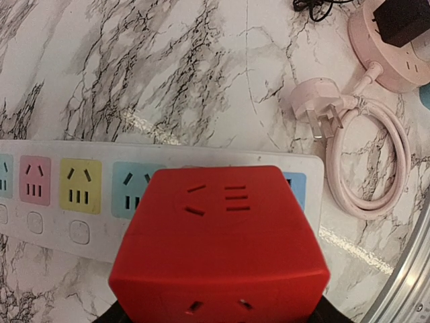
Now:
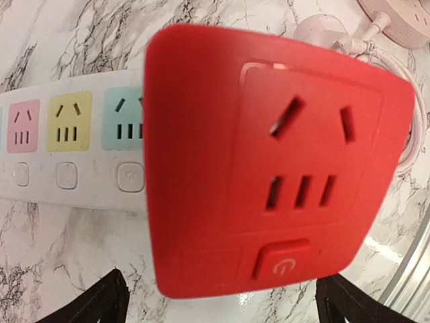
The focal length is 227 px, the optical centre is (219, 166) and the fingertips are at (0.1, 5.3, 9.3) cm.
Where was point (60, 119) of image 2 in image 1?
[71, 181]
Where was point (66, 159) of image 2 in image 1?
[79, 218]
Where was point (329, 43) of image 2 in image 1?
[323, 105]
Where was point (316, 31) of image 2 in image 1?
[312, 98]
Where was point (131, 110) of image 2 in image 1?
[138, 184]
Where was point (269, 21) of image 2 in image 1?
[268, 76]
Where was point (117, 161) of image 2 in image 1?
[127, 226]
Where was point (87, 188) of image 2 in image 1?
[98, 246]
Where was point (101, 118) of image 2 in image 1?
[110, 188]
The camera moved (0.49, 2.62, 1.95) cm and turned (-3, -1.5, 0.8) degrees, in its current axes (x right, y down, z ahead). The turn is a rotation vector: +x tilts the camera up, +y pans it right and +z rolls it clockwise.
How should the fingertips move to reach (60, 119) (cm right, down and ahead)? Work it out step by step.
In image 1: (71, 181)
Lens distortion: too large to triangulate
Estimated depth ≈ 10.9 cm
Right of the camera ≈ -9.3 cm
Down from the camera ≈ -2.7 cm
Offset = (right, down, depth) - fingertips = (-9.3, -2.7, 10.9) - (0.1, 5.3, 9.3) = (-9.4, -8.0, 1.6) cm
Is that point where the fingertips would close? no
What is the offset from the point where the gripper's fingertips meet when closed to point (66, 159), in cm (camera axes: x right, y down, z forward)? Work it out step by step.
In image 1: (79, 218)
Lens distortion: too large to triangulate
Estimated depth ≈ 11.0 cm
Right of the camera ≈ -8.7 cm
Down from the camera ≈ -0.4 cm
Offset = (right, down, depth) - fingertips = (-8.7, -0.4, 11.0) - (0.1, 5.3, 9.3) = (-8.8, -5.7, 1.7) cm
Is that point where the fingertips would close? no
